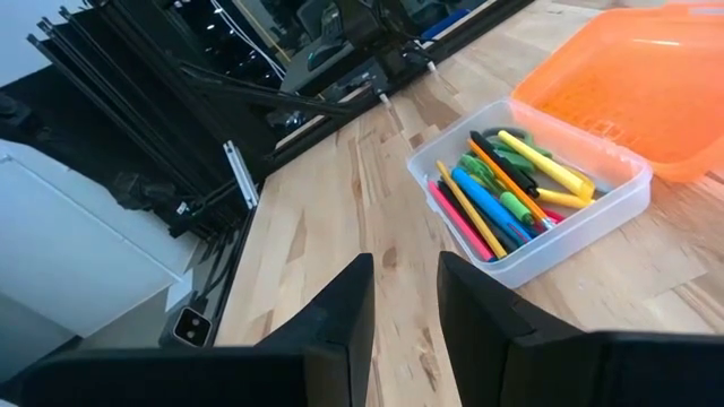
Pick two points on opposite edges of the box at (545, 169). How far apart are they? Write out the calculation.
Physical span ≈ 14.1 cm
Edge pixels: (450, 228), (597, 137)
Span in the image = √((597 - 450)² + (228 - 137)²) = 173 px
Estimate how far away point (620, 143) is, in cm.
30.5
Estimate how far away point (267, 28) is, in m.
3.459
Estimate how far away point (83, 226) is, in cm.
276.1
